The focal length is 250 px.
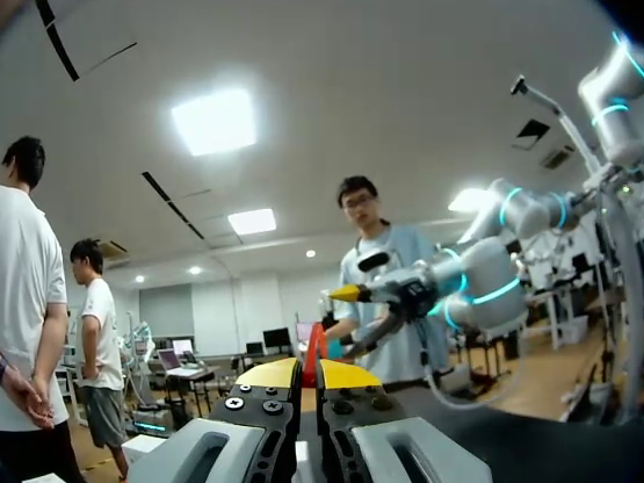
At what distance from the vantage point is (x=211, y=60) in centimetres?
116.1

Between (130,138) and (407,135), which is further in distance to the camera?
(407,135)

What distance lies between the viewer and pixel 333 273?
5.183m

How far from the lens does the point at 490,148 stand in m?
2.469

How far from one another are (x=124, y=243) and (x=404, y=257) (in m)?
3.854

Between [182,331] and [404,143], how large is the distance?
5.437 metres

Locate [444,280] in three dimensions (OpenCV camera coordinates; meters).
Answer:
(0.249, 0.076, 0.449)

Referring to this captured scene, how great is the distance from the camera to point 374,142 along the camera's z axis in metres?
2.288

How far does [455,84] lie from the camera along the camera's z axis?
62.69 inches

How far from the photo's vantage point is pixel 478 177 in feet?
10.287

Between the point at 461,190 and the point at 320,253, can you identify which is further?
the point at 320,253

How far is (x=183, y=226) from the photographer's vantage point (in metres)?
2.987

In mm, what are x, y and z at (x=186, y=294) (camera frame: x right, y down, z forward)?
(-3036, 1160, 4823)

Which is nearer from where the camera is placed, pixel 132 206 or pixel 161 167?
pixel 161 167

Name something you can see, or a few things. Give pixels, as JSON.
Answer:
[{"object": "tape", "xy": [315, 348]}]

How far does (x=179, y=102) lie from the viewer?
4.496ft

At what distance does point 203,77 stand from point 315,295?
173.97 inches

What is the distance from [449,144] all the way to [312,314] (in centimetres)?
395.9
